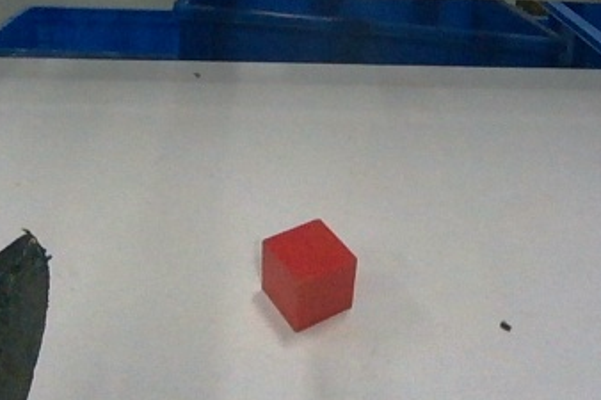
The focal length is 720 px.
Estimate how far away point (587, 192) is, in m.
0.46
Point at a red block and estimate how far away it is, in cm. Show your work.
Position in the image: (306, 262)
Edges: (290, 230), (329, 316)
Size in the image = √((329 − 290)² + (316 − 230)²) = 94 px
Physical size ≈ 4.7 cm
Depth = focal length × physical size ÷ size in the image = 720 × 4.7 ÷ 94 = 36.0 cm
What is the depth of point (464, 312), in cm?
36.7
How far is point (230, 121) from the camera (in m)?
0.52
